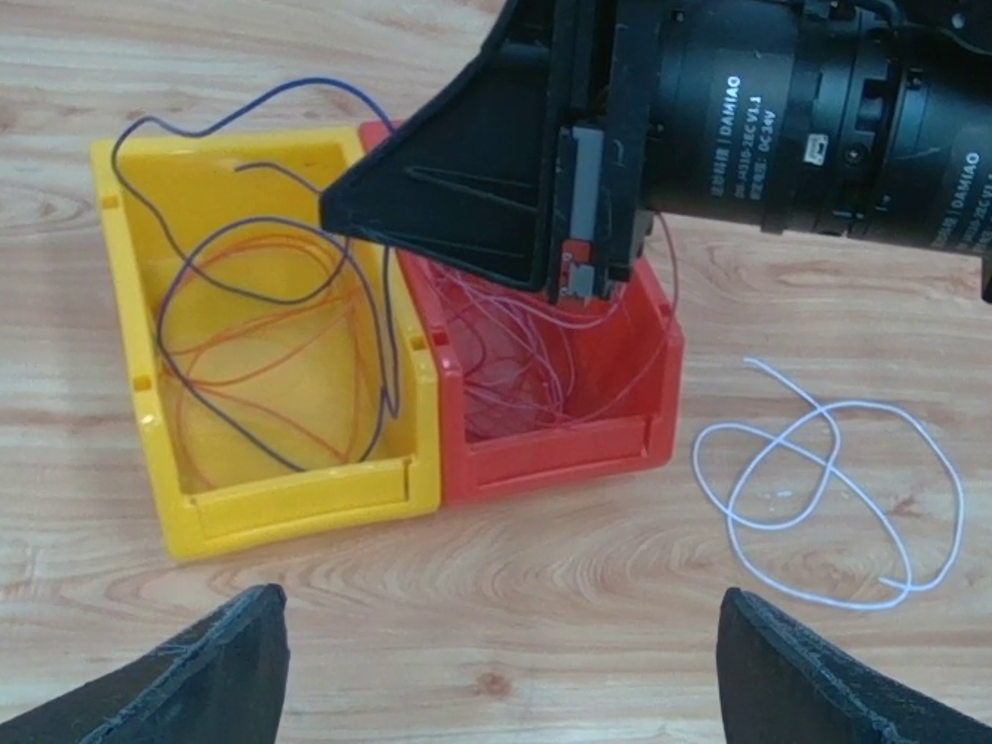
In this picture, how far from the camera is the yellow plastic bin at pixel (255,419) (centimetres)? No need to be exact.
I'd estimate 46 cm.
